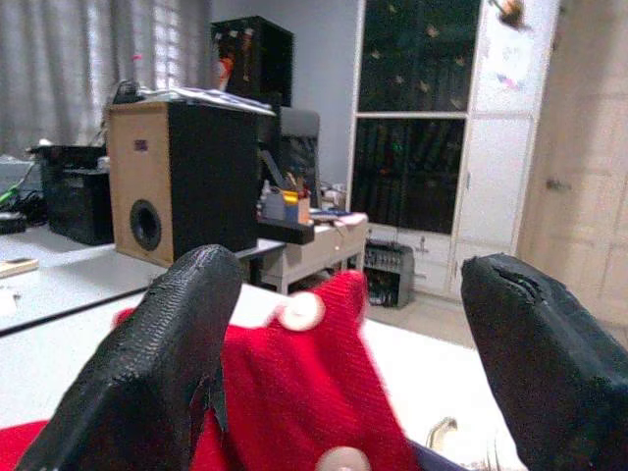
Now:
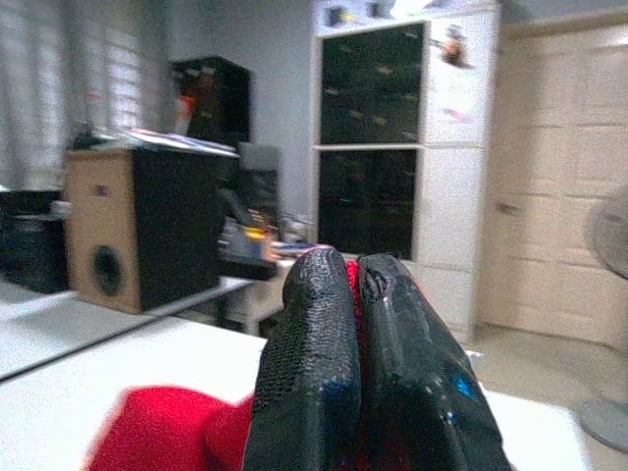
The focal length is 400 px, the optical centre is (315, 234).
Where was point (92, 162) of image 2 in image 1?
[131, 116]
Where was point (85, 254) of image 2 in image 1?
[125, 208]
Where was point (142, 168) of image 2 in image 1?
[179, 121]
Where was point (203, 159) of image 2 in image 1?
[240, 115]
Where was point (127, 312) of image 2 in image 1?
[162, 266]
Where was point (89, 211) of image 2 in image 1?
[129, 165]
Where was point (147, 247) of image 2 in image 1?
[183, 203]
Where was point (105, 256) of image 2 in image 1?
[143, 210]
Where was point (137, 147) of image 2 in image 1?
[174, 100]
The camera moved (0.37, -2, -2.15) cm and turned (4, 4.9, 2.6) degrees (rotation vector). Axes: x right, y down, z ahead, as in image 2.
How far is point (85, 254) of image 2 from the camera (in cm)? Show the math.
Match in image 1: (125, 208)
Lens distortion: small
Without the rotation = (125, 208) rotated by (-4, -4.9, -2.6) degrees = (81, 245)
Shift in y = 245 - 254 = -9 px, too small to triangulate
Depth by eye ≈ 87.8 cm
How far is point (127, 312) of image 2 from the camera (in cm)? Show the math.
Match in image 1: (162, 266)
Lens distortion: small
Without the rotation = (162, 266) rotated by (-4, -4.9, -2.6) degrees = (122, 304)
Shift in y = 304 - 312 = -8 px, too small to triangulate
Depth by eye ≈ 83.3 cm
